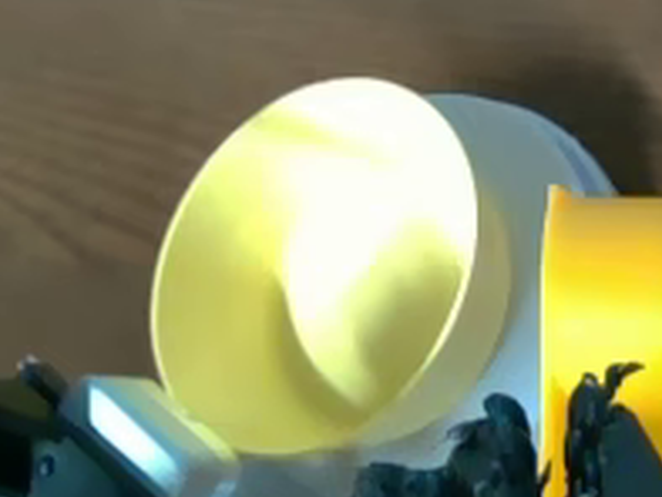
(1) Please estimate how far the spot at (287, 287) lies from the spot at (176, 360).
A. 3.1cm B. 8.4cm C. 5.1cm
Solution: C.
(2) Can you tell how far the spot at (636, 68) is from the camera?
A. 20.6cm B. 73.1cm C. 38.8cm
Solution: C.
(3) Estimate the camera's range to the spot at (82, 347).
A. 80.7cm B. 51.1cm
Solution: B.
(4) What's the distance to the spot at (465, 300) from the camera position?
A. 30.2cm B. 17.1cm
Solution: A.
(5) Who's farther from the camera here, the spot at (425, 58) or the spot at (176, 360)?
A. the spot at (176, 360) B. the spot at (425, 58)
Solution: B.
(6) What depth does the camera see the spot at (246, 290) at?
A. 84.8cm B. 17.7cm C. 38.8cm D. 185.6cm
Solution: C.
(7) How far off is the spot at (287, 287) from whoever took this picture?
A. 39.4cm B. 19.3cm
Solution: A.
